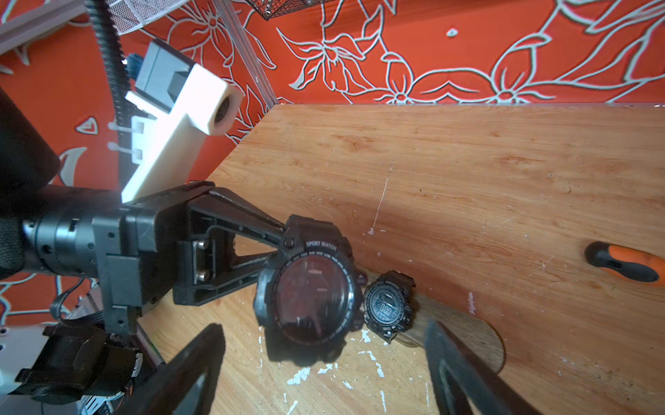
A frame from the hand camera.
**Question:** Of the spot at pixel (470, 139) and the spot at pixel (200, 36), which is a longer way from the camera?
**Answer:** Ranking the spot at pixel (470, 139) and the spot at pixel (200, 36) by depth, the farther comes out as the spot at pixel (200, 36).

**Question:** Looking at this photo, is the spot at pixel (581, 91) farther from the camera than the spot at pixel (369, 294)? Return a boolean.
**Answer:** True

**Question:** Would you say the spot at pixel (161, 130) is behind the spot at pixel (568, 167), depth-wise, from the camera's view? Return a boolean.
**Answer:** False

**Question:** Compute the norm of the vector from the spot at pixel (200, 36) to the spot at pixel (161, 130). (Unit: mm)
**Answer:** The spot at pixel (200, 36) and the spot at pixel (161, 130) sit about 738 millimetres from each other.

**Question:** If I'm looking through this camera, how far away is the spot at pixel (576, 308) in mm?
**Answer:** From the viewpoint of this photo, the spot at pixel (576, 308) is 269 millimetres away.

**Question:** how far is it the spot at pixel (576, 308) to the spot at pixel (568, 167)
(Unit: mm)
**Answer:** The actual distance between the spot at pixel (576, 308) and the spot at pixel (568, 167) is close to 220 millimetres.

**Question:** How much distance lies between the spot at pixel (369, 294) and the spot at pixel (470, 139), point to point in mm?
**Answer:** Taking depth into account, the spot at pixel (369, 294) and the spot at pixel (470, 139) are 391 millimetres apart.

